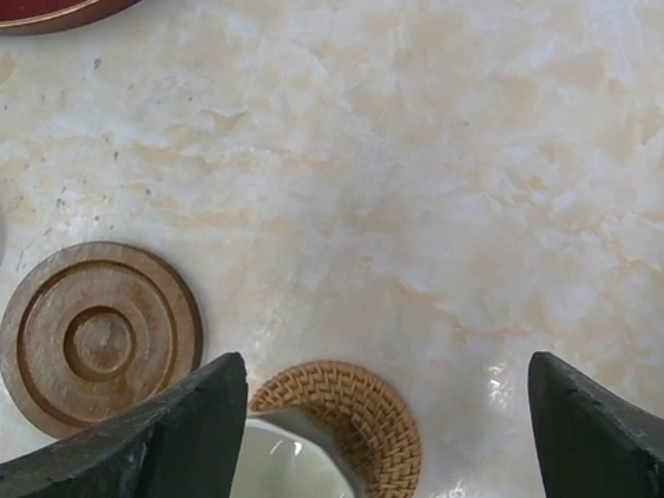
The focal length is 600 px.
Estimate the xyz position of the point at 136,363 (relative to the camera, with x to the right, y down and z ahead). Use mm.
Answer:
(-104, 62, 332)

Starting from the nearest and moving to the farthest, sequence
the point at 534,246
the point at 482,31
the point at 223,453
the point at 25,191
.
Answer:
1. the point at 223,453
2. the point at 534,246
3. the point at 482,31
4. the point at 25,191

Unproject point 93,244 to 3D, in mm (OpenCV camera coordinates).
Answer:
(-129, -2, 344)

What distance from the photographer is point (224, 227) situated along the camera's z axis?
1.123 ft

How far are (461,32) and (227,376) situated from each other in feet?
0.89

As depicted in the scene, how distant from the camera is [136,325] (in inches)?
13.18

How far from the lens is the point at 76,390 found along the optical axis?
1.098 ft

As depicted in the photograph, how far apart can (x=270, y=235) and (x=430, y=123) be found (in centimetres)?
10.8

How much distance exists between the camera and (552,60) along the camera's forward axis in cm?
32.6

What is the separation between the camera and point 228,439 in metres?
0.13

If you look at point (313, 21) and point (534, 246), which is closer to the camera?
point (534, 246)

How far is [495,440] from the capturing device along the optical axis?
30.1 centimetres

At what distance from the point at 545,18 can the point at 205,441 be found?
307 mm

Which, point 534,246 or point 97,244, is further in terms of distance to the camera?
point 97,244

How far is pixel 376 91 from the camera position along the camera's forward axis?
34.0 centimetres

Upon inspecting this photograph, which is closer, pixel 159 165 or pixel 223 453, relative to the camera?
pixel 223 453

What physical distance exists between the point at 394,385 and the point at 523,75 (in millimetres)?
185

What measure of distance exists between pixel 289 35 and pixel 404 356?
0.19m

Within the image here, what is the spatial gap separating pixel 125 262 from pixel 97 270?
16 millimetres

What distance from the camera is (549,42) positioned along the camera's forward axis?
328mm

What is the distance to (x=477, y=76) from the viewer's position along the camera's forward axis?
1.087ft

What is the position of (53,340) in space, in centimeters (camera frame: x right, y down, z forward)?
(-15.0, 5.1, 34.0)

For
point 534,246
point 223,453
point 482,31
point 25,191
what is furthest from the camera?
point 25,191
